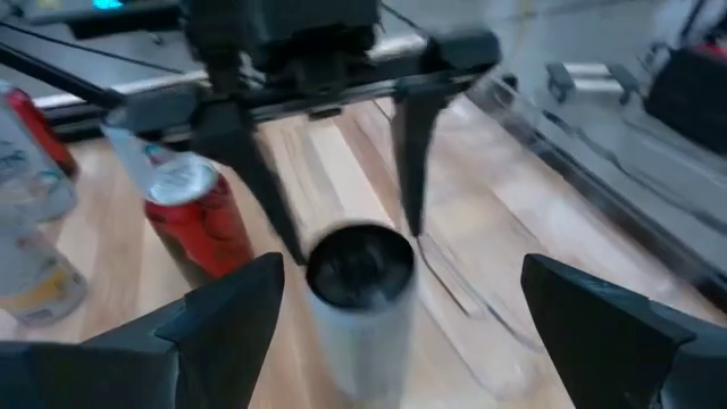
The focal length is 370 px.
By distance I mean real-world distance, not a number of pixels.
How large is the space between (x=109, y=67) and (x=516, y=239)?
0.695 meters

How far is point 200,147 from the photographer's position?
0.169 meters

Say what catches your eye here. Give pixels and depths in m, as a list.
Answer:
- can (362, 278): 0.181 m

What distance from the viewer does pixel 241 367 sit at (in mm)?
80

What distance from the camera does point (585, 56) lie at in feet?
9.081

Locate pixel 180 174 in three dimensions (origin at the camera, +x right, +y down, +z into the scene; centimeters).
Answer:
(-14.9, -2.5, 28.6)

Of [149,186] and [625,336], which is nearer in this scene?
[625,336]

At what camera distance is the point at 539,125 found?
507 millimetres

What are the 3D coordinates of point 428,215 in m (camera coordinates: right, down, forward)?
(0.066, 0.010, 0.419)

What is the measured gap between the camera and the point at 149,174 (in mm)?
298

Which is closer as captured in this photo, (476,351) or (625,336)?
(625,336)

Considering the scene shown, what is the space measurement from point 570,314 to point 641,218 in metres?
0.378

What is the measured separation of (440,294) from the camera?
344mm

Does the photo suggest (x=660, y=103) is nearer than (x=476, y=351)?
No

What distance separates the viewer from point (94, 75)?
54.0 centimetres

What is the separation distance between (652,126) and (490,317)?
236.4cm

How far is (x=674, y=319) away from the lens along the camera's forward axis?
0.221ft

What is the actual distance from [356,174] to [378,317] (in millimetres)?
322
